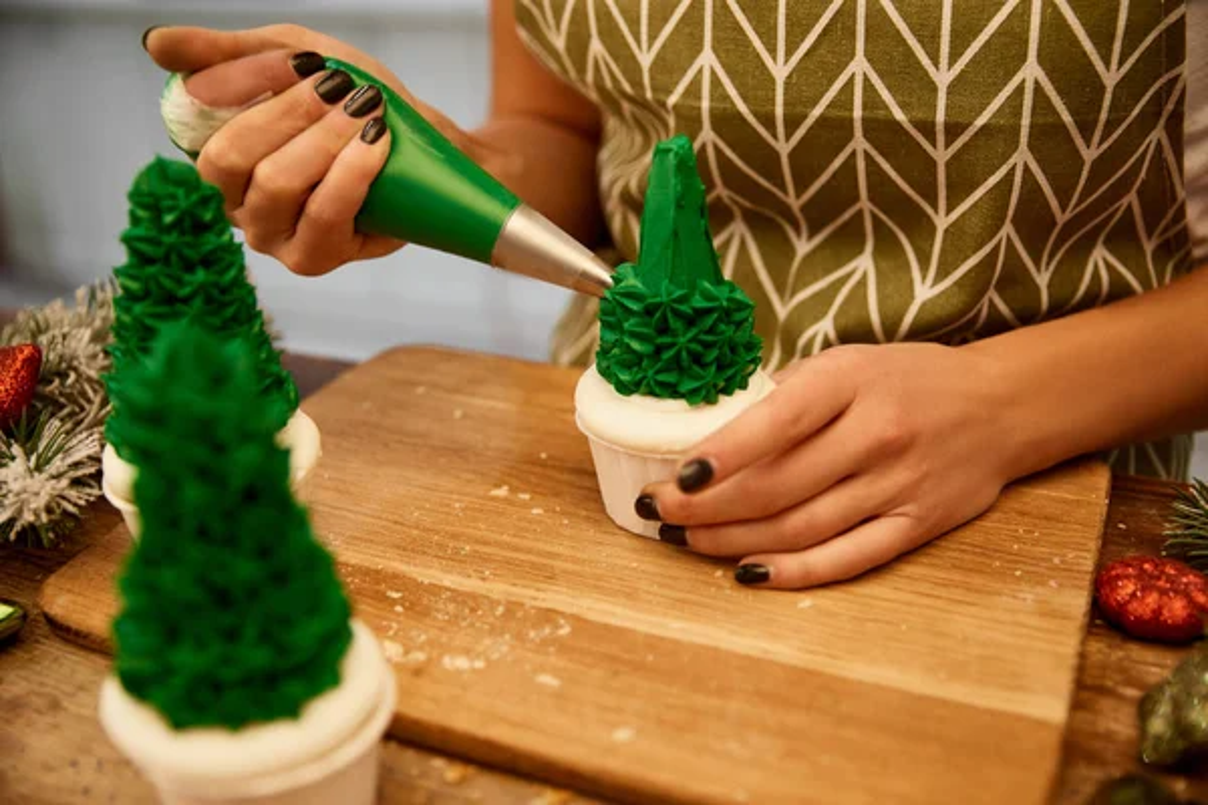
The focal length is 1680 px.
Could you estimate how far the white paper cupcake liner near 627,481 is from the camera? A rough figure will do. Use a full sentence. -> Seen from the camera, the white paper cupcake liner near 627,481 lies at a depth of 0.67 meters.
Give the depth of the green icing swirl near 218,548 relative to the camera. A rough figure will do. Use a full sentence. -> The green icing swirl near 218,548 appears at a camera distance of 0.49 meters.
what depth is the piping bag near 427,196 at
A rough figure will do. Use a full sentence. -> From the lens, the piping bag near 427,196 is about 0.69 meters away.
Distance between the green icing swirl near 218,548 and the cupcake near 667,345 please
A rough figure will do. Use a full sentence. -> The actual distance between the green icing swirl near 218,548 and the cupcake near 667,345 is close to 0.22 meters.
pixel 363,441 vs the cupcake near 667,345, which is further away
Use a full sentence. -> In terms of distance to the camera, between pixel 363,441 and the cupcake near 667,345 the larger belongs to pixel 363,441.
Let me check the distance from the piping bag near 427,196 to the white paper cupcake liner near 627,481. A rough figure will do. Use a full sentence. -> The 3D distance between the piping bag near 427,196 and the white paper cupcake liner near 627,481 comes to 0.14 meters.
